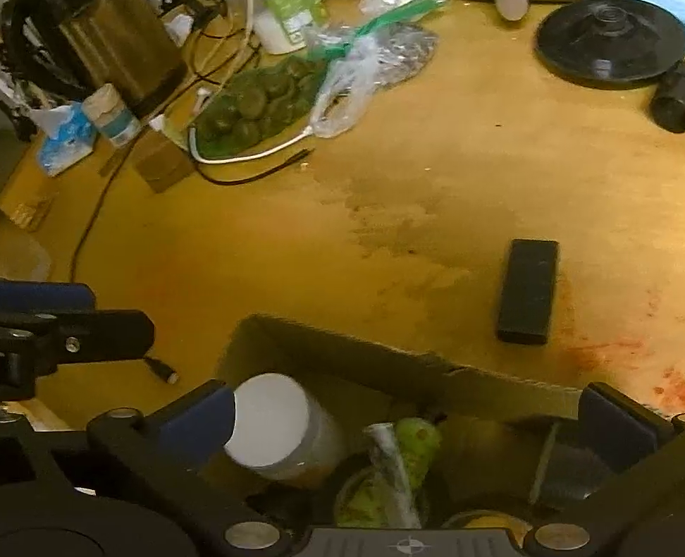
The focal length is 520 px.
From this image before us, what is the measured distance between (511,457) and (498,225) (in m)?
0.168

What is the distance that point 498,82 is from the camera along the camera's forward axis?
0.452 m

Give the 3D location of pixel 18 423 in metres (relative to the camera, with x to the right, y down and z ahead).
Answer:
(-0.061, 0.027, 0.083)

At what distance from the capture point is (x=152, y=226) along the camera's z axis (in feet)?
1.726

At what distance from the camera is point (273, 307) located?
1.318ft

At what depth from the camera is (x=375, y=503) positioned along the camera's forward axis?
0.251m

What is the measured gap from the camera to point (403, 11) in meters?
0.529

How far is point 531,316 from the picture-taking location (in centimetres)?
30.1

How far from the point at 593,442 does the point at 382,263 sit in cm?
27.3

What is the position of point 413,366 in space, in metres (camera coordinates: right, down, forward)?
(0.035, 0.045, 0.263)

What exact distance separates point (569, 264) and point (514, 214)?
59mm

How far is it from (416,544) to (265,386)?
234 millimetres

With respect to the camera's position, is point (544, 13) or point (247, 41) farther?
point (247, 41)

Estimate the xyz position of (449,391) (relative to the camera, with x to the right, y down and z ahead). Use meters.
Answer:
(0.056, 0.060, 0.271)

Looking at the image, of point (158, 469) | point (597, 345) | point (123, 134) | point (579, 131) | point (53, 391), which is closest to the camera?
point (158, 469)

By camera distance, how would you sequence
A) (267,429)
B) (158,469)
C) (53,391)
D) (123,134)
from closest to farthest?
1. (158,469)
2. (267,429)
3. (53,391)
4. (123,134)

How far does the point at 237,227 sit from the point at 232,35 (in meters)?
0.420

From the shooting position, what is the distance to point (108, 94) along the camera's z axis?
24.04 inches

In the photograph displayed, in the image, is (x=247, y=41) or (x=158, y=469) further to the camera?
(x=247, y=41)

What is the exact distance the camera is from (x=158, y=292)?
464 mm

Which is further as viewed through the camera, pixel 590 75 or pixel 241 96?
pixel 241 96

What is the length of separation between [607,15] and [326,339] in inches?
15.13

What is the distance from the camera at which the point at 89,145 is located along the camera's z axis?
2.269 feet
